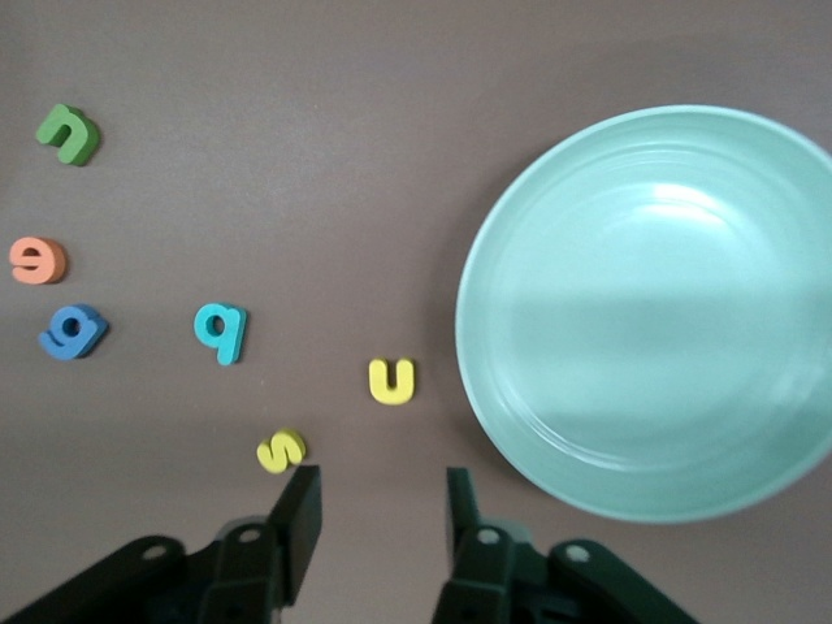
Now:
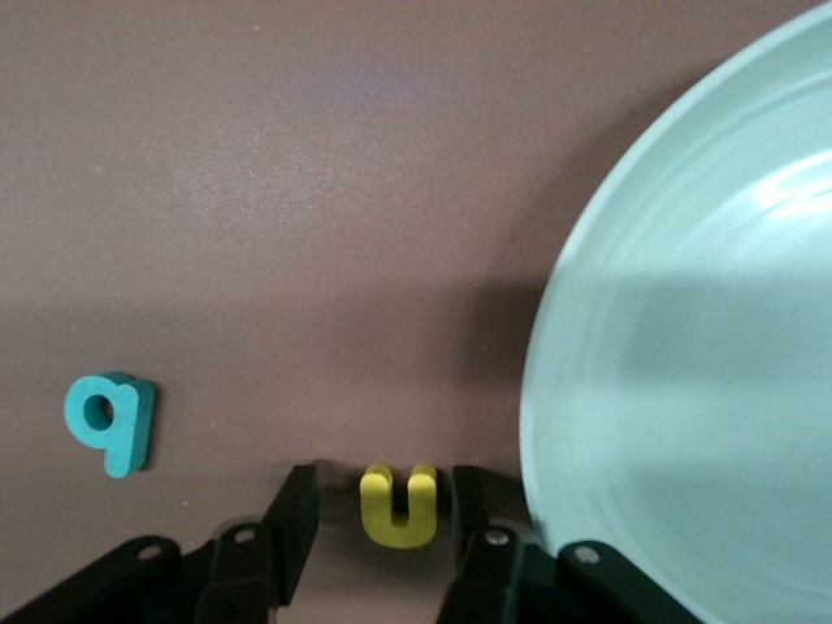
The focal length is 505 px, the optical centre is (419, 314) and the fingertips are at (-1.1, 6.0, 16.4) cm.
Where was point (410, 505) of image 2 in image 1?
[397, 377]
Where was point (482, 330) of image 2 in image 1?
[438, 282]
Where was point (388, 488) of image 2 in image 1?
[385, 368]
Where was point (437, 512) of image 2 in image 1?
[413, 384]
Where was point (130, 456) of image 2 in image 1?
[233, 352]
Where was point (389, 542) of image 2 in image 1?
[385, 400]
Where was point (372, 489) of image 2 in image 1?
[376, 368]
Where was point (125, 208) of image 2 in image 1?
[234, 204]
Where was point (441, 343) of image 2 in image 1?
[415, 289]
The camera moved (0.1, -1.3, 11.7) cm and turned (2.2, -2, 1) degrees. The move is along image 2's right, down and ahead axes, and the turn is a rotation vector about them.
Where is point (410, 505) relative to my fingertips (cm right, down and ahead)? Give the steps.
In image 1: (397, 377)
Lens distortion: small
Corrected for the turn = (397, 377) rotated by (-2.2, 2, -1) degrees = (416, 397)
Shift in y = 397 - 505 = -108 px
Pixels from centre = 397 - 314 = 83 px
Depth = (focal length · move down - pixels from centre · move ahead) / shift = (505 · (-1.3) - 83 · 11.7) / (-108) = (-656.5 - 971.1) / (-108) = -1627.6 / (-108) = 15.1 cm
Right of the camera = (x - centre x) · depth / focal length = (410 - 419) · 15.1 / 505 = -0.3 cm
Down from the camera = (y - centre y) · depth / focal length = (505 - 314) · 15.1 / 505 = 5.7 cm
From the fingertips = (right, down, depth) - fingertips = (-0.3, 5.7, 15.1) - (-1.1, 6.0, 16.4) = (0.8, -0.3, -1.3) cm
Would the fingertips close on that exact spot? yes
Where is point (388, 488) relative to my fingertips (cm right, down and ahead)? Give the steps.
In image 1: (385, 368)
Lens distortion: small
Corrected for the turn = (385, 368) rotated by (-2.2, 2, -1) degrees = (404, 388)
Shift in y = 388 - 488 = -100 px
Pixels from centre = 388 - 314 = 74 px
Depth = (focal length · move down - pixels from centre · move ahead) / shift = (505 · (-1.3) - 74 · 11.7) / (-100) = (-656.5 - 865.8) / (-100) = -1522.3 / (-100) = 15.2 cm
Right of the camera = (x - centre x) · depth / focal length = (388 - 419) · 15.2 / 505 = -0.9 cm
Down from the camera = (y - centre y) · depth / focal length = (488 - 314) · 15.2 / 505 = 5.2 cm
From the fingertips = (right, down, depth) - fingertips = (-0.9, 5.2, 15.2) - (-1.1, 6.0, 16.4) = (0.2, -0.8, -1.2) cm
Would the fingertips close on that exact spot? yes
